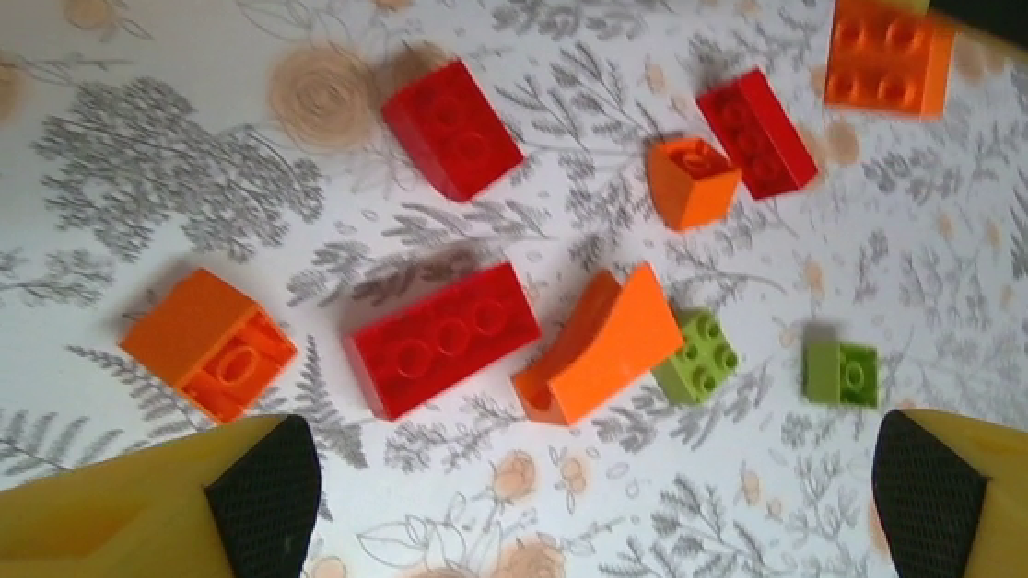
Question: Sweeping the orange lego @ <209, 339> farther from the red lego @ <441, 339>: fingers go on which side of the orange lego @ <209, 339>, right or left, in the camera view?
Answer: Right

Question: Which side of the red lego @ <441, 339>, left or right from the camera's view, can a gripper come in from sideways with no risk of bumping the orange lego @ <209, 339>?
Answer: Right

